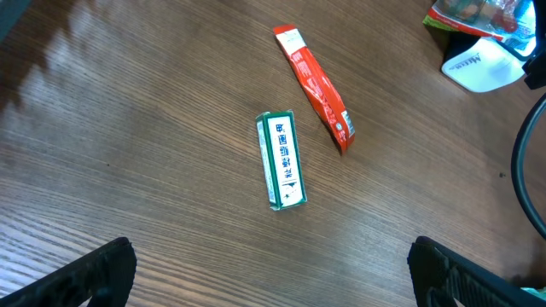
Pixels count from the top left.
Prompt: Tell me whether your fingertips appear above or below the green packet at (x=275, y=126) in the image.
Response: below

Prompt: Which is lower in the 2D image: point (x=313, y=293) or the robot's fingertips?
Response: point (x=313, y=293)

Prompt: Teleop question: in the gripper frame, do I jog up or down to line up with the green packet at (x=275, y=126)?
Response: down

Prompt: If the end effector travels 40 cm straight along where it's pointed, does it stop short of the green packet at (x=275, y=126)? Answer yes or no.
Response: no

